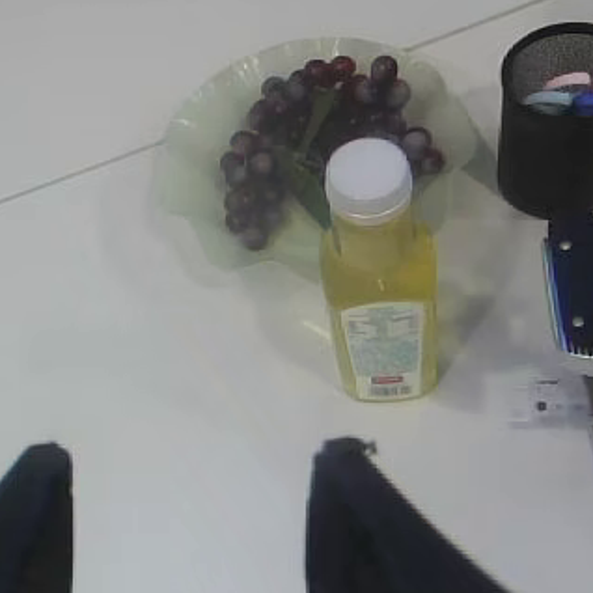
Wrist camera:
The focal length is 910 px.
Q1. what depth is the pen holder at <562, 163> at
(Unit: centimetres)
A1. 57.9 cm

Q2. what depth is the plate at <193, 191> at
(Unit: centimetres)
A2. 67.3 cm

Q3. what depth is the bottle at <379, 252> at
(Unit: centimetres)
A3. 45.9 cm

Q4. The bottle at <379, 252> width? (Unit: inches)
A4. 2.3 in

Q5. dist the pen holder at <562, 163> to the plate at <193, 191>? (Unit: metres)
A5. 0.248 m

